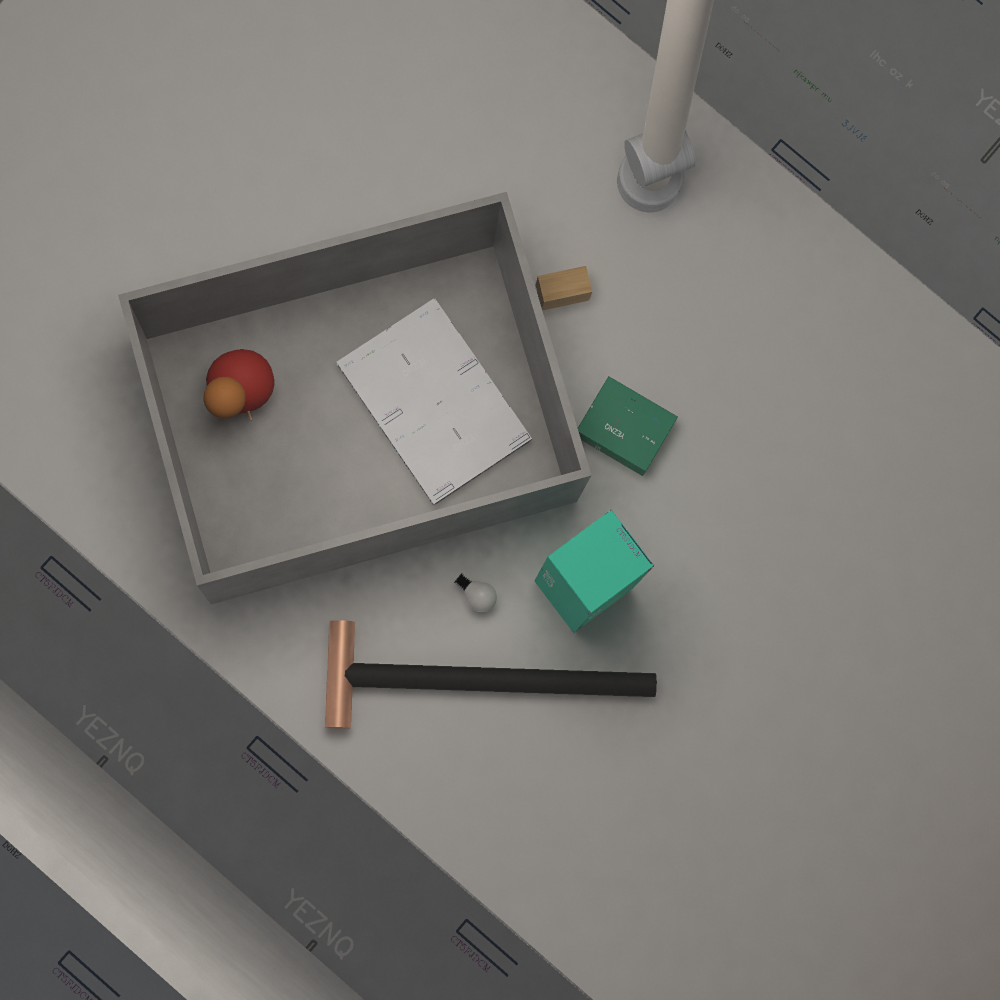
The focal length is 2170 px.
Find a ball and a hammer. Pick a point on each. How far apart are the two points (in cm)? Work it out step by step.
Ball: pixel (224, 397), depth ≈ 219.7 cm
Hammer: pixel (458, 678), depth ≈ 224.6 cm
Offset across the image ≈ 37.2 cm
Depth offset = 224.6 − 219.7 = 4.9 cm
Total distance = √(offset across the image² + depth offset²) = √(37.2² + 4.9²) = 37.5 cm
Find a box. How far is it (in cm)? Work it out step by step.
Pixel: (626, 426)
Edges: (591, 406), (660, 446)
Apparent size = √((660 − 591)² + (446 − 406)²) = 80 px
Physical size ≈ 8.4 cm
Depth = focal length × physical size / apparent size = 2170 × 8.4 / 80 = 227.8 cm
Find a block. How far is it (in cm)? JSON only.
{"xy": [563, 288], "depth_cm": 230.4}
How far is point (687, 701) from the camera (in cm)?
228.0
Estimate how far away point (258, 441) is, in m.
2.297
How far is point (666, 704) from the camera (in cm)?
227.8
